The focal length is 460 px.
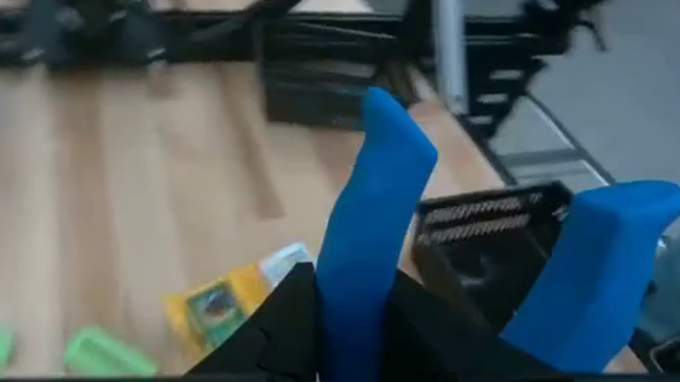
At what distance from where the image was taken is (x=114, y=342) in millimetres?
263

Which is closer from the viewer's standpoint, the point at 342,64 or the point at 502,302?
the point at 502,302

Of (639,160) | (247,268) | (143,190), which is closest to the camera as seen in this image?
(247,268)

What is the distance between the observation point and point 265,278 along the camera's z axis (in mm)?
320

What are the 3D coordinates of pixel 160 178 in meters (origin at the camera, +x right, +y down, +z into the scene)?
(-0.148, -0.010, 0.368)

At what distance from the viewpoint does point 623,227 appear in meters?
0.07

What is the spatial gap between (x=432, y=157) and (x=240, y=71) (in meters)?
0.44

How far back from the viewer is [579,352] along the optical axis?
77 mm

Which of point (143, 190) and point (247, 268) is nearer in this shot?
point (247, 268)

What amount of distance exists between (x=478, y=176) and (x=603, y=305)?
414 millimetres

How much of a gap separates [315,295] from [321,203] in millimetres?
307

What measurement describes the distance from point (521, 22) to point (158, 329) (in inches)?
25.41

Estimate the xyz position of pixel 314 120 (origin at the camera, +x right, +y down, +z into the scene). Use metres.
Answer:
(-0.026, -0.068, 0.445)

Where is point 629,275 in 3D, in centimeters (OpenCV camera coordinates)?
(4.4, 1.3, 7.4)

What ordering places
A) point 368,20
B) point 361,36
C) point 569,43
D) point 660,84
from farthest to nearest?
1. point 660,84
2. point 569,43
3. point 368,20
4. point 361,36

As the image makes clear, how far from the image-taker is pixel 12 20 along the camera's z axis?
1.398 feet

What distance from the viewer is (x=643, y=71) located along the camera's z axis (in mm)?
2798

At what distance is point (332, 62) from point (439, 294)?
0.29 m

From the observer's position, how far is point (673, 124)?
2.45 metres

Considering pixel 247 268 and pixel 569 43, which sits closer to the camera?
pixel 247 268

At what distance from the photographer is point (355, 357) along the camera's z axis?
3.46 inches

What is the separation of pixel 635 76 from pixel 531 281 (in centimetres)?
288.6

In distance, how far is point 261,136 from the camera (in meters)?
0.43
